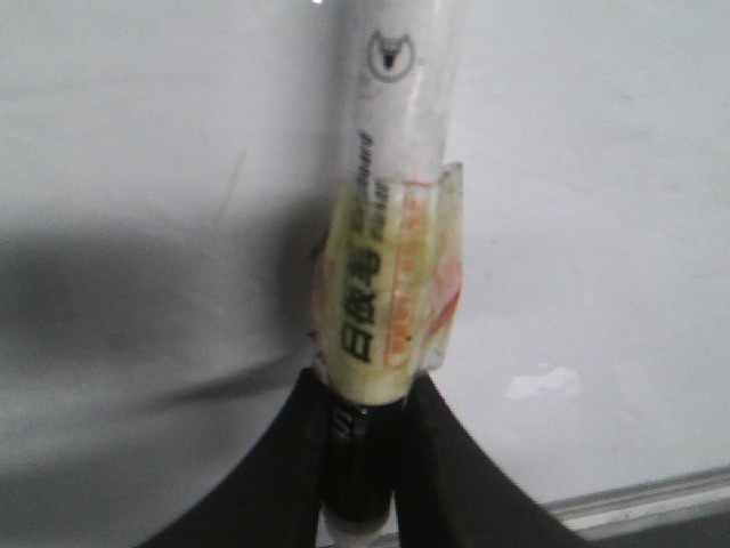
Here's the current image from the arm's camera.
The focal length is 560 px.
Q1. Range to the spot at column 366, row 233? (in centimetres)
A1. Its depth is about 8.5 cm.

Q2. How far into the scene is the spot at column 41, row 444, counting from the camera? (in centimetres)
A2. 13.5 cm.

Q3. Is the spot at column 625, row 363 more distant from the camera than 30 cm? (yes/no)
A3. no

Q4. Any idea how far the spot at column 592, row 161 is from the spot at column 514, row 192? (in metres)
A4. Approximately 0.018 m.

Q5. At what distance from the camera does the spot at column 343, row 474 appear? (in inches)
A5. It's about 3.8 in away.

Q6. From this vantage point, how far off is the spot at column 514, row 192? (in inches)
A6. Maybe 4.9 in.

